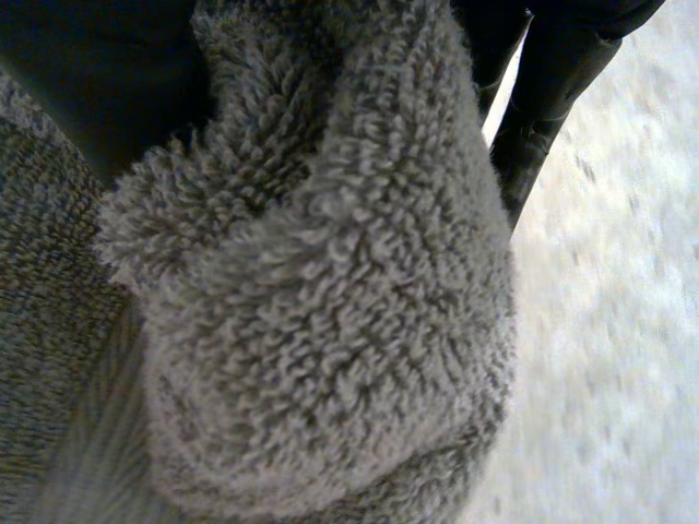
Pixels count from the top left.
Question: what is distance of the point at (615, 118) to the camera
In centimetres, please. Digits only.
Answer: 55.9

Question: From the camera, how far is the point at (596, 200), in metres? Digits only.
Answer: 0.517

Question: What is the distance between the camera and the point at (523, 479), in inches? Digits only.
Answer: 16.0

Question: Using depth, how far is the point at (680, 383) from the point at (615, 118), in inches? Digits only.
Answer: 13.2

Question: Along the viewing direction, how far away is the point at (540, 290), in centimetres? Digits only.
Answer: 47.5

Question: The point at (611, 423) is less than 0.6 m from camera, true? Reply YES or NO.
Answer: YES

